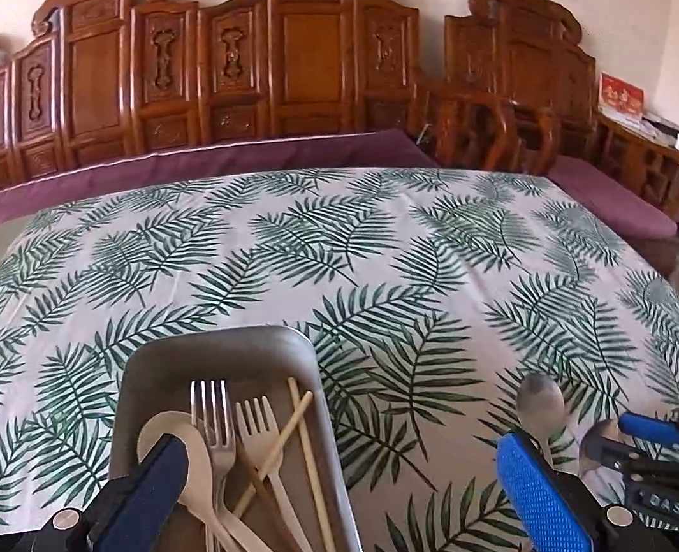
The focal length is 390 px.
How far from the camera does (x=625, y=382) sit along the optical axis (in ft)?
0.918

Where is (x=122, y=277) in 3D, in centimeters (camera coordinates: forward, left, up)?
(37.4, 23.1, 0.4)

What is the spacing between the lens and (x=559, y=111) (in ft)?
4.131

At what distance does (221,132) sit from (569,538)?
1.248 m

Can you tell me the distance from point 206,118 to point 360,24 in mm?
561

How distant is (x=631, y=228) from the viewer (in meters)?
0.855

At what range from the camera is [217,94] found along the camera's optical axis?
1070 mm

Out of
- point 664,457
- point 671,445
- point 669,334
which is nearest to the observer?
point 671,445

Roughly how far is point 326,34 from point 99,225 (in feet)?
3.106

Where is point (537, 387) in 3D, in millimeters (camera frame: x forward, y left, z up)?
(251, -144, -77)

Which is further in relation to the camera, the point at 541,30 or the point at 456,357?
the point at 541,30

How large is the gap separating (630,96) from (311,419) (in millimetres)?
1855

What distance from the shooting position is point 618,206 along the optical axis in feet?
2.972

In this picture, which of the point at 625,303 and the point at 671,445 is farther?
the point at 625,303

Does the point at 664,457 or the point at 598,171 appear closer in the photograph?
the point at 664,457

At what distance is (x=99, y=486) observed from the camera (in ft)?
0.630

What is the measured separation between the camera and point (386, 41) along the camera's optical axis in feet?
3.602

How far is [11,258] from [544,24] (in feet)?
5.544

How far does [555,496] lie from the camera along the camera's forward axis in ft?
0.231

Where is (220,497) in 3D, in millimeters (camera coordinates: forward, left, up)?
(183, 66, -120)

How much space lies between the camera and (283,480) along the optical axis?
0.208 metres

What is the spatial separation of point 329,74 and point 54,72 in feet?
3.016

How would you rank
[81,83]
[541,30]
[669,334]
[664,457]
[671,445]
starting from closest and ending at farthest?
[671,445] → [664,457] → [669,334] → [81,83] → [541,30]
